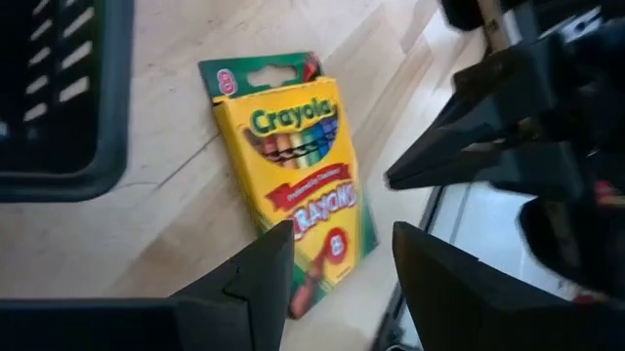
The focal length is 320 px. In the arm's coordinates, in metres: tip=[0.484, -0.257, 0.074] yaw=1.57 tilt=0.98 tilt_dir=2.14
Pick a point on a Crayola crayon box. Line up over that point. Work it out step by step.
Crayola crayon box: pixel (298, 170)
Going straight down, the gripper lands at: (260, 230)
Error right in the image ≈ 0.012 m
Error up in the image ≈ 0.026 m
Image right, in the arm's axes = (cos(yaw), sin(yaw)) = (cos(1.57), sin(1.57)) = (0.001, 1.000)
Image up, in the arm's axes = (-sin(yaw), cos(yaw)) = (-1.000, 0.001)
Move = error right × image right + error up × image up = 0.012 × (0.001, 1.000) + 0.026 × (-1.000, 0.001) = (-0.026, 0.012) m
Target = tip + move = (0.484, -0.257) + (-0.026, 0.012) = (0.458, -0.245) m
Length of the move = √((-0.026)² + 0.012²) = 0.029 m
Lined up to begin with (within 0.02 m)? 0.029 ≥ 0.02, so no
